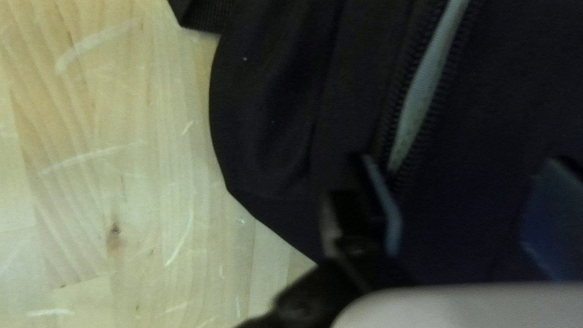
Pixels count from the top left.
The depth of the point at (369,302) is 0.08 m.
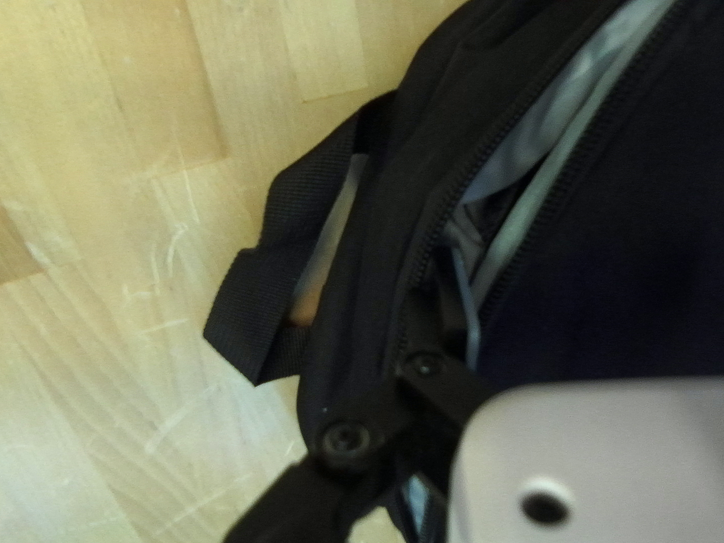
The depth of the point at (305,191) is 0.19 m.
